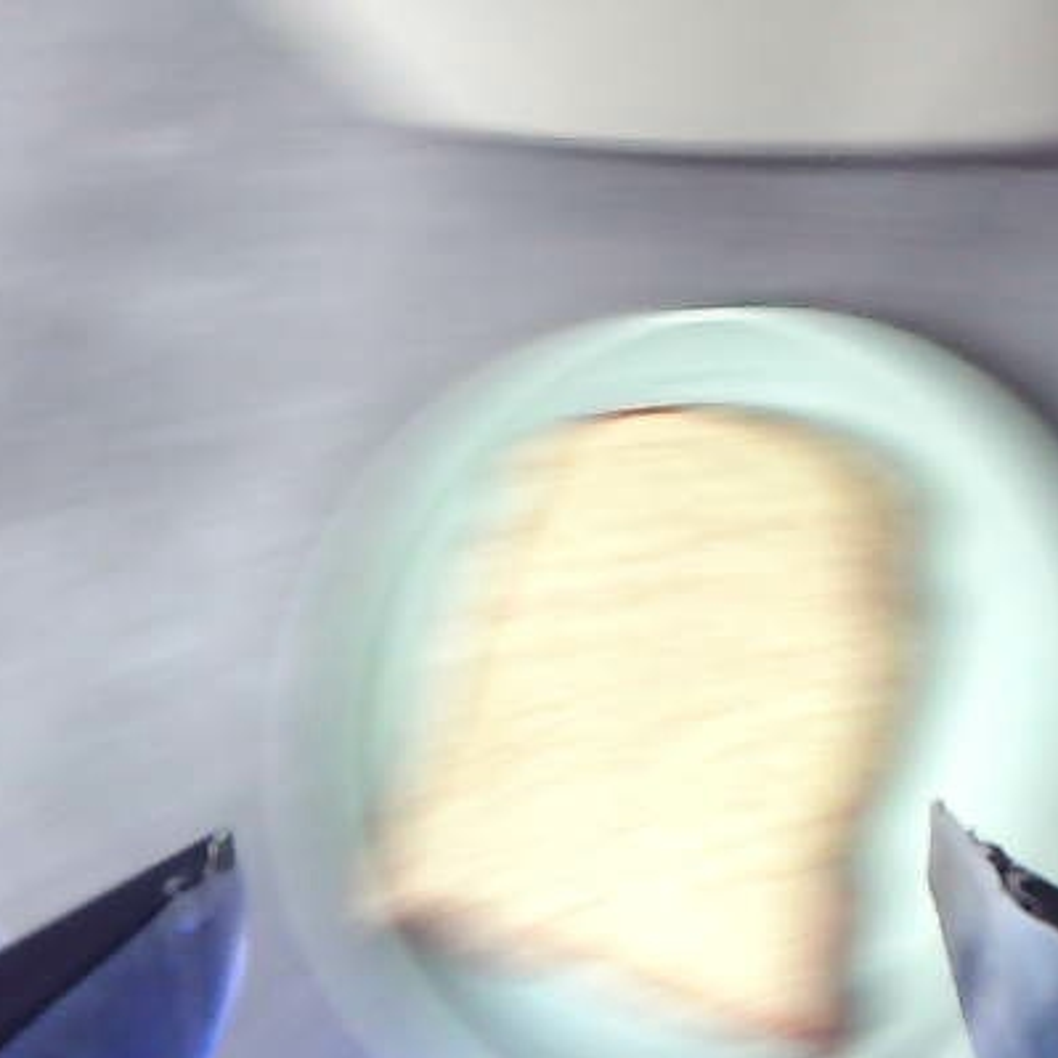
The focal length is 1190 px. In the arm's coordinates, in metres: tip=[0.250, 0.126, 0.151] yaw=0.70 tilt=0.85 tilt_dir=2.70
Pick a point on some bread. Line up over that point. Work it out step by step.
Bread: at (643, 767)
Spot straight below the gripper: (883, 982)
Gap right in the picture: about -0.045 m
Gap up in the picture: about 0.046 m
Picture right, in the arm's axes = (cos(yaw), sin(yaw)) = (cos(0.70), sin(0.70)) = (0.765, 0.644)
Picture up, in the arm's axes = (-sin(yaw), cos(yaw)) = (-0.644, 0.765)
Move = gap right * picture right + gap up * picture up = -0.045 * (0.765, 0.644) + 0.046 * (-0.644, 0.765) = (-0.064, 0.006) m
Target = tip + move = (0.250, 0.126) + (-0.064, 0.006) = (0.186, 0.132) m
Length of the move = sqrt((-0.064)^2 + 0.006^2) = 0.064 m
Lined up before the move (within 0.02 m)? 0.064 >= 0.02, so no
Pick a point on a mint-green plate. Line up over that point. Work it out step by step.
Mint-green plate: at (1032, 714)
Spot straight below the gripper: (883, 982)
Gap right in the picture: about 0.038 m
Gap up in the picture: about 0.053 m
Picture right, in the arm's axes = (cos(yaw), sin(yaw)) = (cos(0.70), sin(0.70)) = (0.765, 0.644)
Picture up, in the arm's axes = (-sin(yaw), cos(yaw)) = (-0.644, 0.765)
Move = gap right * picture right + gap up * picture up = 0.038 * (0.765, 0.644) + 0.053 * (-0.644, 0.765) = (-0.005, 0.065) m
Target = tip + move = (0.250, 0.126) + (-0.005, 0.065) = (0.245, 0.191) m
Length of the move = sqrt((-0.005)^2 + 0.065^2) = 0.065 m
Lined up before the move (within 0.02 m)? 0.065 >= 0.02, so no
